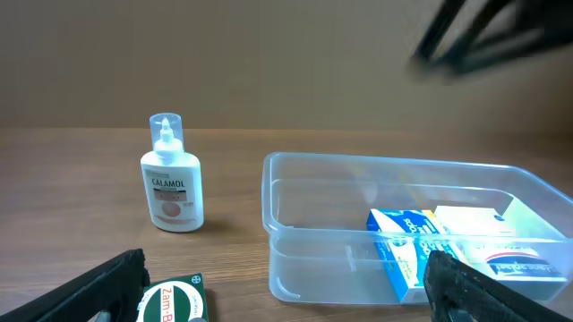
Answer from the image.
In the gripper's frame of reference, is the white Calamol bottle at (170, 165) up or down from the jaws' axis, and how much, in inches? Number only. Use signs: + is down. 2.4
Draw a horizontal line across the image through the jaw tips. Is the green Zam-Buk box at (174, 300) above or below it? below
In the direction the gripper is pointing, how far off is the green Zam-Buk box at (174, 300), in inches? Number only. 3.6
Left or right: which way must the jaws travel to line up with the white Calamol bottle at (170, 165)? left
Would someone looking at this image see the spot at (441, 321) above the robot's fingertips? no
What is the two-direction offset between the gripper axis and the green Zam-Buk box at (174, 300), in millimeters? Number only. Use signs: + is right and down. [-92, 135]
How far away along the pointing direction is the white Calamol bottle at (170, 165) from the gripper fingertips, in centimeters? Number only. 19.1
